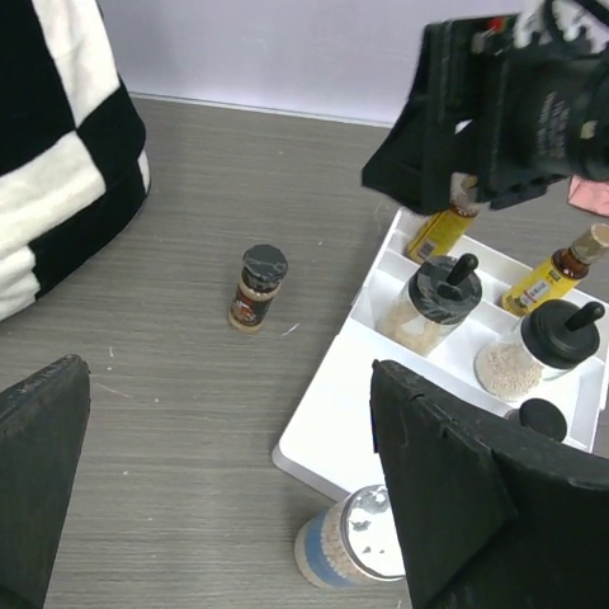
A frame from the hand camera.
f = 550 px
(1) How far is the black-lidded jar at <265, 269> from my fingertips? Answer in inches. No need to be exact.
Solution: 13 inches
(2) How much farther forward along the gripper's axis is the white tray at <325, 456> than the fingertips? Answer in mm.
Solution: 143 millimetres
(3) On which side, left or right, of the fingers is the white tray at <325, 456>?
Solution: right
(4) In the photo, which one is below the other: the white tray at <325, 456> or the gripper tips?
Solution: the white tray at <325, 456>
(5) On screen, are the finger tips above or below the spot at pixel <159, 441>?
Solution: above
